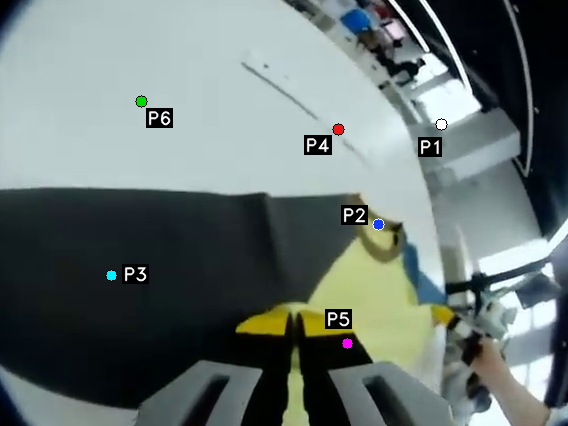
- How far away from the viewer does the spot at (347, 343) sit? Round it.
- 8cm
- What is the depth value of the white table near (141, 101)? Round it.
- 12cm
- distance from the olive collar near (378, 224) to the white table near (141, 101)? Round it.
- 30cm
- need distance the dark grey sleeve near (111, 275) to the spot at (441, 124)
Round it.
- 546cm
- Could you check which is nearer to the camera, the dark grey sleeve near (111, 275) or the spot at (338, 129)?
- the dark grey sleeve near (111, 275)
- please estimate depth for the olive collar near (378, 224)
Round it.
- 28cm
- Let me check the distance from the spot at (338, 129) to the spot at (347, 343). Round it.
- 30cm
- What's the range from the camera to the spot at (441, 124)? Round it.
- 364cm
